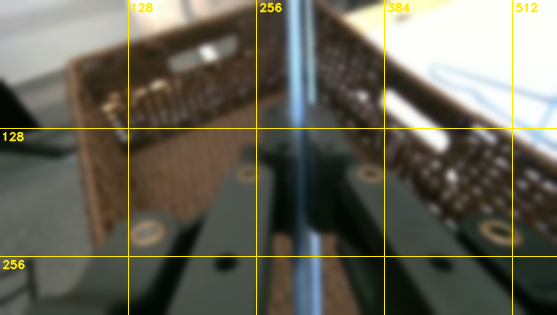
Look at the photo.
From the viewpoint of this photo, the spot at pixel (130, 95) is 0.315m away.
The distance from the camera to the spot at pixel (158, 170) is 0.329m.
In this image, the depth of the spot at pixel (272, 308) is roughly 0.243m.
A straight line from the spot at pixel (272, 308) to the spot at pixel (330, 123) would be 0.195m long.
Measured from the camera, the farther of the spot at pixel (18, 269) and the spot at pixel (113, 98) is the spot at pixel (18, 269).
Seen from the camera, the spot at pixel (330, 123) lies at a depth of 0.102m.
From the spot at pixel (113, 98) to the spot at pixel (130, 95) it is 0.016m.
